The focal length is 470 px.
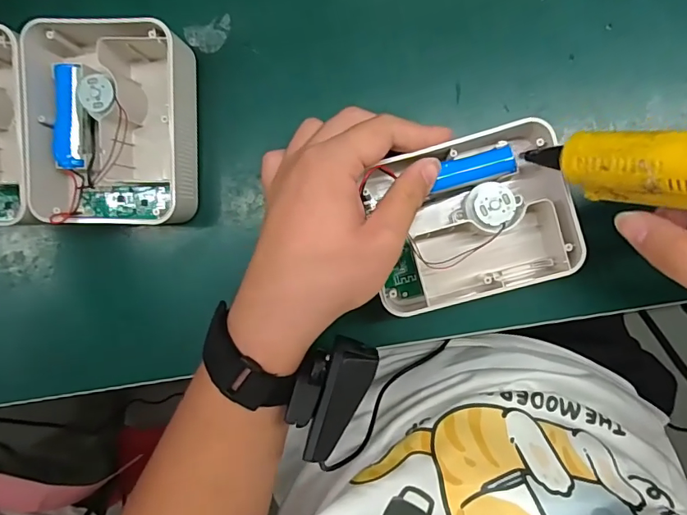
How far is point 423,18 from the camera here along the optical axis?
0.33 m

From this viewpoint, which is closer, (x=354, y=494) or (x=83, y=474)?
(x=354, y=494)

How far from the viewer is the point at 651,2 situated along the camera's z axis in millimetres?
304

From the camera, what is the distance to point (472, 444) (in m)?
0.33

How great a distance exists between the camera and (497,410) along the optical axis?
346 millimetres

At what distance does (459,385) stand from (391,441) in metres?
0.07

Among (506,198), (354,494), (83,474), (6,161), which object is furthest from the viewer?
(83,474)

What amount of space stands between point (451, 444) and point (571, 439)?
91mm

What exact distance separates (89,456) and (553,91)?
0.59 m

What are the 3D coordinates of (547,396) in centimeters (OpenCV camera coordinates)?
(15.8, 10.8, 35.5)

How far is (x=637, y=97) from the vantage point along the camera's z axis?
1.007 ft

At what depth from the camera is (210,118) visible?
0.34m

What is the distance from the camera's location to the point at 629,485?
1.044 ft

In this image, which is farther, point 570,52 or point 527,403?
point 527,403

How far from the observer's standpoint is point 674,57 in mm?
304

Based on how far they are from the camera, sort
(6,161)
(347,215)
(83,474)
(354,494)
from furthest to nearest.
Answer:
1. (83,474)
2. (6,161)
3. (354,494)
4. (347,215)

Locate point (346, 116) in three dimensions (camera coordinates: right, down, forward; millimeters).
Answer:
(2, -88, 290)

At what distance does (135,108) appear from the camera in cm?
32.9

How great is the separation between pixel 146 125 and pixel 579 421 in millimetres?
387

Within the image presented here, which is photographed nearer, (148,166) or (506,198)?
(506,198)

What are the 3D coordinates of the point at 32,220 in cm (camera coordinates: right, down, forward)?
(-20.2, -2.4, 31.2)

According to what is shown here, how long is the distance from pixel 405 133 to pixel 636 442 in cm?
29.9

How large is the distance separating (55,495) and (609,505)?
539 millimetres
